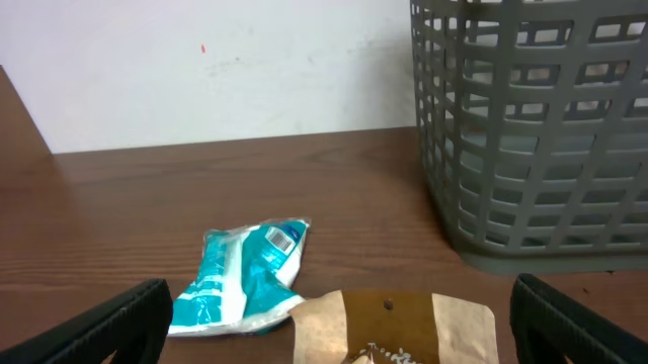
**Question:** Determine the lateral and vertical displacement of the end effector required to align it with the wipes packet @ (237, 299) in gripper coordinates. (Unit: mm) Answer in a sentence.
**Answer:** It's 69 millimeters left and 124 millimeters down in the gripper's frame.

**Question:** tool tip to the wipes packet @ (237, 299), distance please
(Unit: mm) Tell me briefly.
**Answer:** Approximately 186 millimeters.

